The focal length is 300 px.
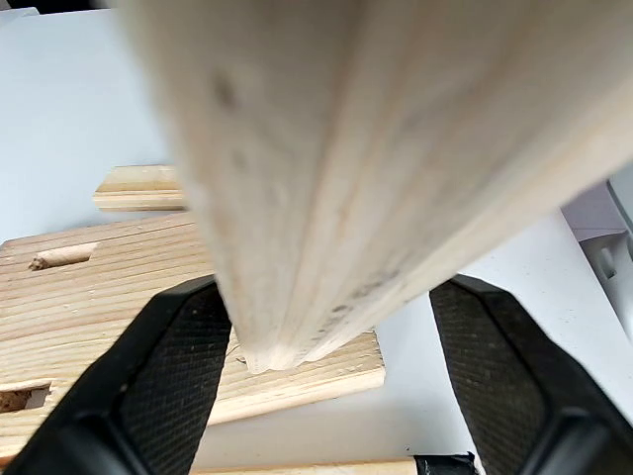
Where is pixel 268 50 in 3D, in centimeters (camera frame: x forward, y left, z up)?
(3.7, 0.7, 2.5)

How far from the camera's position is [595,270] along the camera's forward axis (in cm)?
21.8

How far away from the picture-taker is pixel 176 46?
0.04 m

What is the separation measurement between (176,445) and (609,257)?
0.946 feet

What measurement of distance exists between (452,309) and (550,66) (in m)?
0.06

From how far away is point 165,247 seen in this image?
0.19 m

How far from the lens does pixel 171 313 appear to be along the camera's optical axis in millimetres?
64

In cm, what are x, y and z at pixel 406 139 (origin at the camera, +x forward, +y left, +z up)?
(4.5, -1.2, 1.8)

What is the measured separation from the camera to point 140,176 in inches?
8.97

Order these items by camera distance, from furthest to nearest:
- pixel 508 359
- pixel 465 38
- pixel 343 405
1. pixel 343 405
2. pixel 508 359
3. pixel 465 38

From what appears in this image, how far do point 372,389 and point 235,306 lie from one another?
0.379 feet

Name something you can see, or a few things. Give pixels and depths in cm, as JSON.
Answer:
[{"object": "board", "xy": [80, 308], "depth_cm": 16.3}]

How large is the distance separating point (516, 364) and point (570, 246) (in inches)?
9.14

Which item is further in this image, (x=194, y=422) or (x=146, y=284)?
(x=146, y=284)

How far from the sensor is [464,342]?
0.07 meters

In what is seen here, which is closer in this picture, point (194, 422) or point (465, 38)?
point (465, 38)

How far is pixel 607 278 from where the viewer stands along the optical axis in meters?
0.21

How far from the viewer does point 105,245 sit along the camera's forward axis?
190 mm
